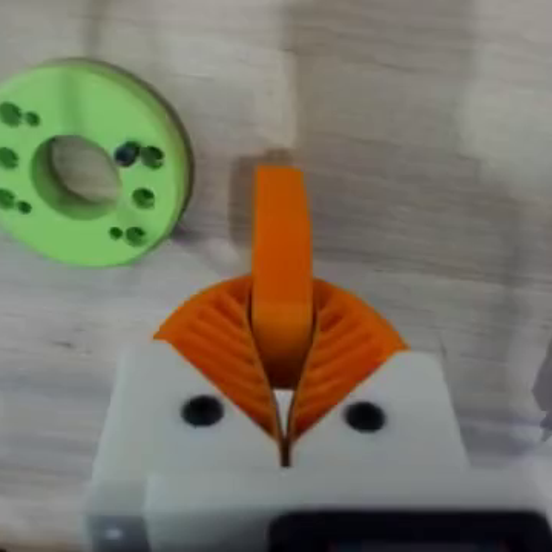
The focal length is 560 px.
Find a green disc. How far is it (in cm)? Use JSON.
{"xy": [71, 98], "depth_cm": 21.8}
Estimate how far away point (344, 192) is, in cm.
25.6
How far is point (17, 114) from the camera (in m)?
0.23
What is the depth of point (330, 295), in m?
0.18
